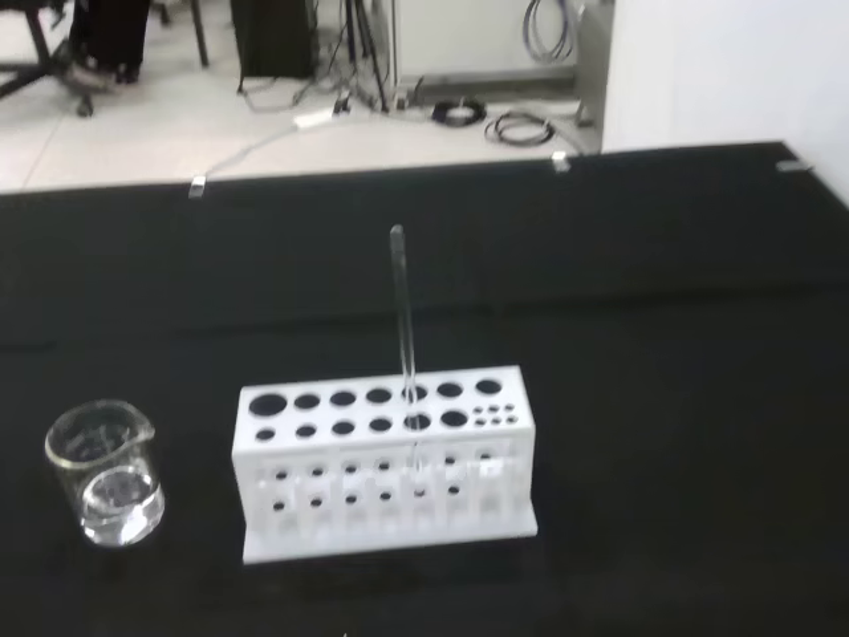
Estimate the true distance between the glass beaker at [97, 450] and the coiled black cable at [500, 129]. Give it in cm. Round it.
243
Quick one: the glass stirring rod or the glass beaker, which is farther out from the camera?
glass beaker
